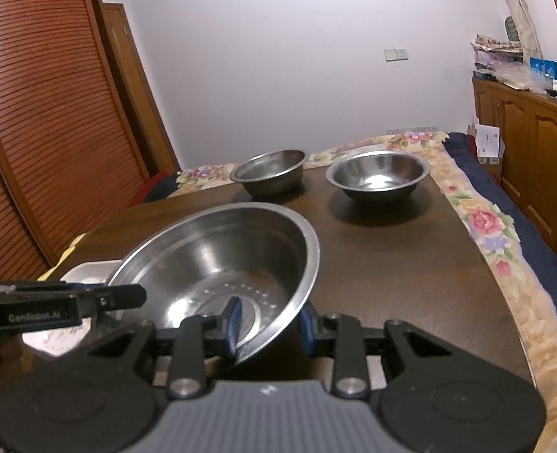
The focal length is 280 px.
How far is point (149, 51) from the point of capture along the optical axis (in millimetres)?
1805

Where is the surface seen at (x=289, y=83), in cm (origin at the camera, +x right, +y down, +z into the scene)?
(8.4, -100.7, 182.1)

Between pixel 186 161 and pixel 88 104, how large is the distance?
4.495ft

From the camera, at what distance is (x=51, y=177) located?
79.2cm

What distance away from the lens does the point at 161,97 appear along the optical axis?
202.5 centimetres

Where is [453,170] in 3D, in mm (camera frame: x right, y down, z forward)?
(625, -203, 861)

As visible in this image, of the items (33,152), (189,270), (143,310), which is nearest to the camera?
(143,310)

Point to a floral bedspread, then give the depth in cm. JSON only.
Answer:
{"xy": [498, 231], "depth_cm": 55.9}

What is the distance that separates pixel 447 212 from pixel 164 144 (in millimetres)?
2266

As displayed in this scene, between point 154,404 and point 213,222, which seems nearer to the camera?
point 154,404

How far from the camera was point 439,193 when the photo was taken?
30.0 centimetres

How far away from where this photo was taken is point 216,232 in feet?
0.654

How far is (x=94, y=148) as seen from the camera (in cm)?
99.5

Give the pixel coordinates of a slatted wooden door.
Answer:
(38, 119)

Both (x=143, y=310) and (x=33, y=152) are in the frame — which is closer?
(x=143, y=310)

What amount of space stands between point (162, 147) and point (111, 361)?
2.335 metres

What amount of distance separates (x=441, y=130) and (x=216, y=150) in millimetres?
1770

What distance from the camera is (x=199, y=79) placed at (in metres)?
1.899

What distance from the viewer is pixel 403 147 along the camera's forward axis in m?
1.115
